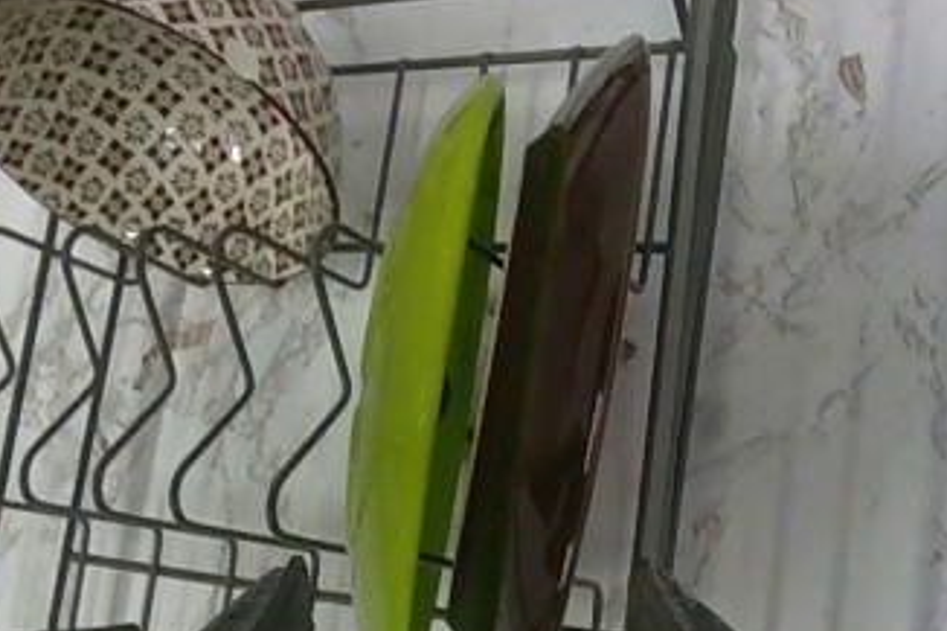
Q: The dark plate near (x=582, y=181) sideways from the fingers: how far?
A: Right by 0.8 inches
Q: Determine if the patterned bowl near (x=143, y=79) is positioned left of the end effector. Yes or no?
A: Yes
Q: how far is the hand from the lime green plate near (x=413, y=414) at the finger tips
A: Roughly 2.5 inches
Q: Need depth of the patterned bowl near (x=143, y=79) from the camera.
A: Roughly 14.3 inches
Q: what's the forward distance to the dark plate near (x=582, y=181) from the fingertips along the gripper's pointing direction
A: Roughly 3.4 inches
